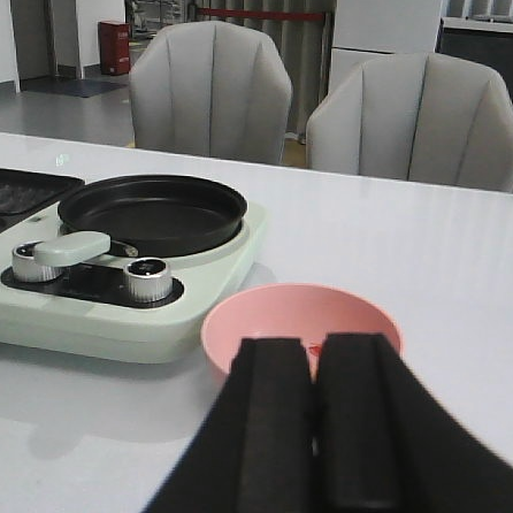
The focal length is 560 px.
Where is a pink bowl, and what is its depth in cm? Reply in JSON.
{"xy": [301, 311], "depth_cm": 42.6}
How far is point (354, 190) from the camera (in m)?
0.835
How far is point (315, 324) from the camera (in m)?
0.425
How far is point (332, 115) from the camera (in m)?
1.278
